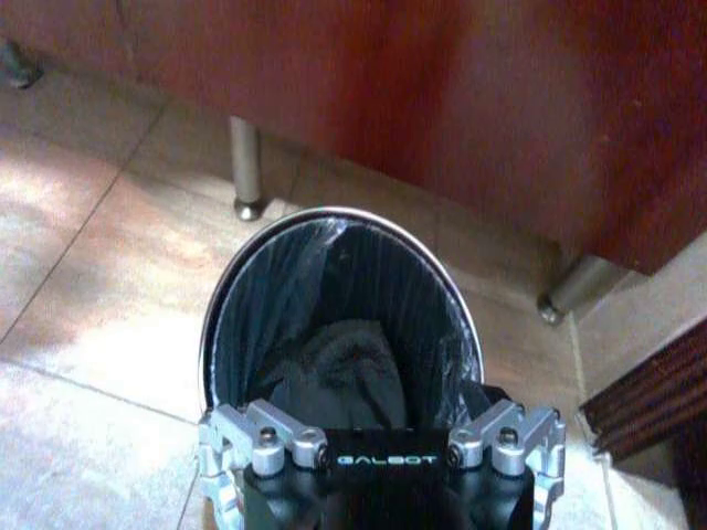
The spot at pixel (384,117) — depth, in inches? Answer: Approximately 18.2 in.
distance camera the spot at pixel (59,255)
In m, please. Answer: 0.572 m from the camera.
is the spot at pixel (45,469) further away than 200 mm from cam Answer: yes
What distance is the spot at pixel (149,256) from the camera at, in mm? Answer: Around 602 mm.
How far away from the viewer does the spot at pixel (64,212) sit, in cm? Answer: Maybe 60.6 cm.
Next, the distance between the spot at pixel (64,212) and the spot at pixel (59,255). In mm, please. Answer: It comes to 68 mm.
